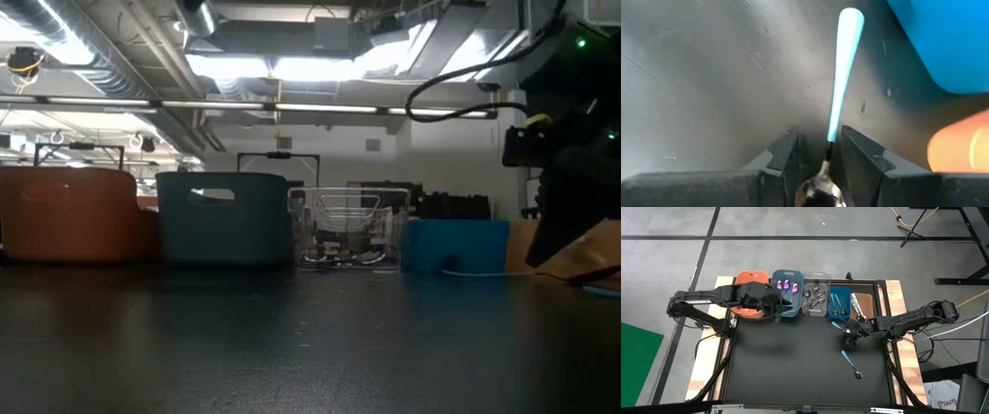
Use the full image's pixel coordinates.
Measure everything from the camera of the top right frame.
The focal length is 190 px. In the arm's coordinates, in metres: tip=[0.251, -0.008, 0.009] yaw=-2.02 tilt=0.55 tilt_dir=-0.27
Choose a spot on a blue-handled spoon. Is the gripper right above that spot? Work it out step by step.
Blue-handled spoon: pixel (844, 68)
Going straight down, the gripper lands at: (823, 136)
Gap right in the image ≈ 0.014 m
Gap up in the image ≈ 0.047 m
Image right, in the arm's axes = (cos(yaw), sin(yaw)) = (cos(-2.02), sin(-2.02)) = (-0.434, -0.901)
Image up, in the arm's axes = (-sin(yaw), cos(yaw)) = (0.901, -0.434)
Move = gap right × image right + gap up × image up = 0.014 × (-0.434, -0.901) + 0.047 × (0.901, -0.434) = (0.036, -0.033) m
Target = tip + move = (0.251, -0.008) + (0.036, -0.033) = (0.287, -0.041) m
Distance to move = √(0.036² + (-0.033)²) = 0.049 m
Lined up (within 0.02 m)? 0.049 ≥ 0.02, so no
